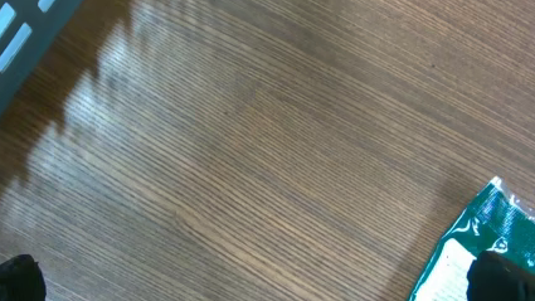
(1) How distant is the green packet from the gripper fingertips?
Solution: 22 centimetres
